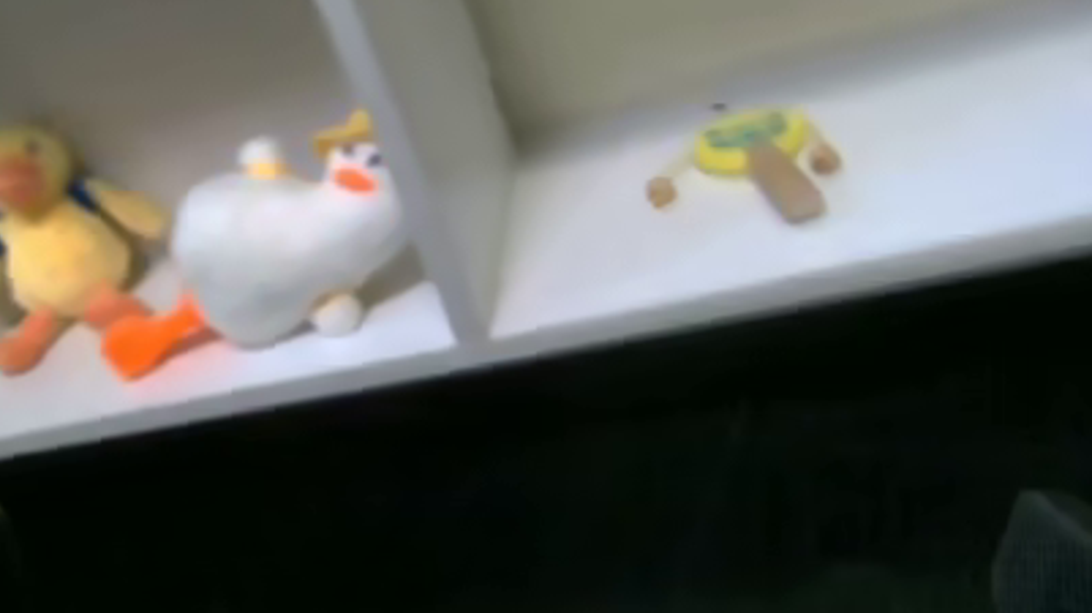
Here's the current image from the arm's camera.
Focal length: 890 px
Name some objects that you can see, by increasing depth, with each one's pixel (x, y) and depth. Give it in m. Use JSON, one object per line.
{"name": "white plush goose", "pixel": [262, 252], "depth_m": 0.374}
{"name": "yellow wooden toy", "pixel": [766, 148], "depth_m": 0.384}

